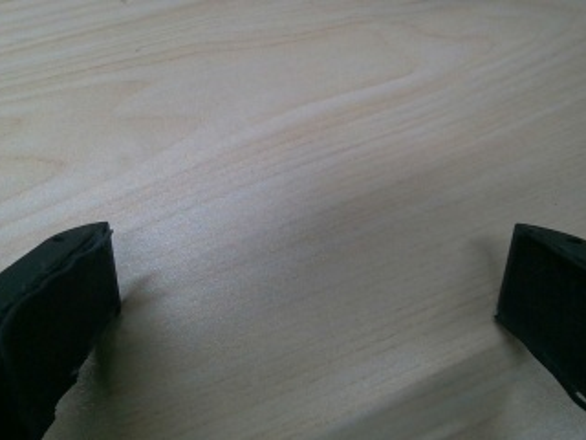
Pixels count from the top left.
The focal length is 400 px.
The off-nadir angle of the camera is 25°.
